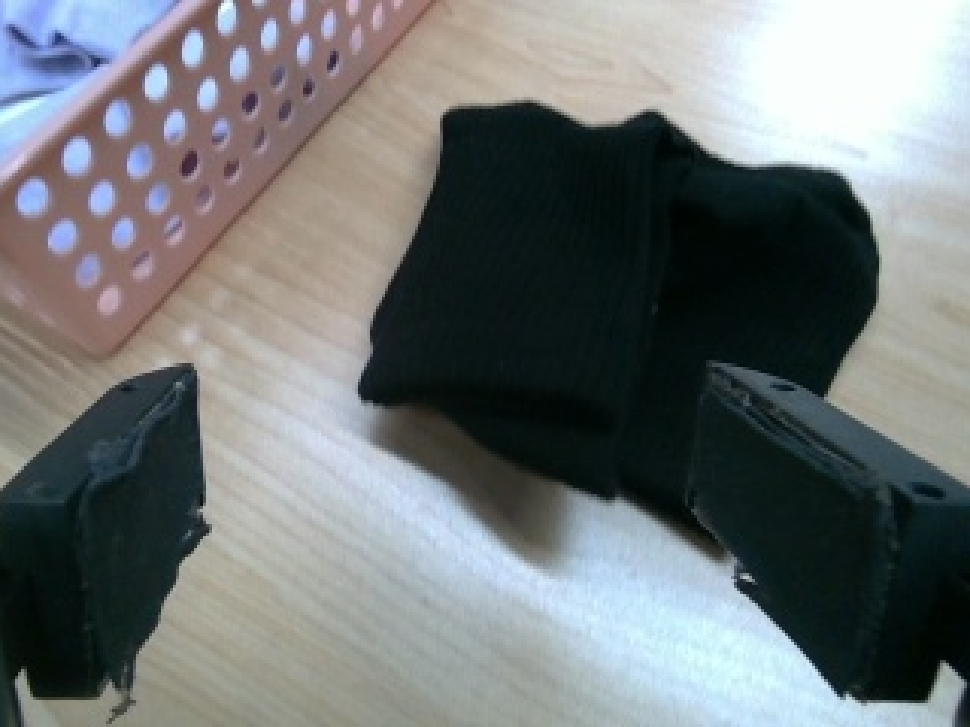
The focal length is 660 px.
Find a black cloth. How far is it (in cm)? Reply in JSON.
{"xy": [619, 262], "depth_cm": 17.3}
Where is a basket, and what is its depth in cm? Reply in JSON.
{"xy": [86, 225], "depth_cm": 17.6}
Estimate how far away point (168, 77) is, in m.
0.176
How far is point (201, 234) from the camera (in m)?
0.223
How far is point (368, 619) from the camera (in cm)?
17.5
